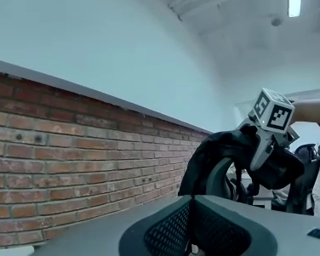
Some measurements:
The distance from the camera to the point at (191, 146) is 1399 mm.
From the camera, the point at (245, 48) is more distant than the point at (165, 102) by 985 mm.
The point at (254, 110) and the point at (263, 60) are 2808 mm apart.
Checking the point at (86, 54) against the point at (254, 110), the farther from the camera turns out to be the point at (86, 54).
